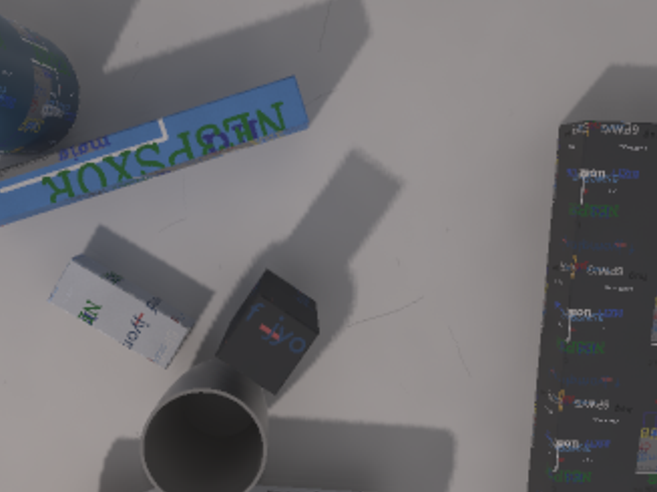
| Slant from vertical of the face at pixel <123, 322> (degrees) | 90 |
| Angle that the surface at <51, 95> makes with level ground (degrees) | 90 |
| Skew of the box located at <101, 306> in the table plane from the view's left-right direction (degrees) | 32 |
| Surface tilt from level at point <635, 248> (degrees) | 0 |
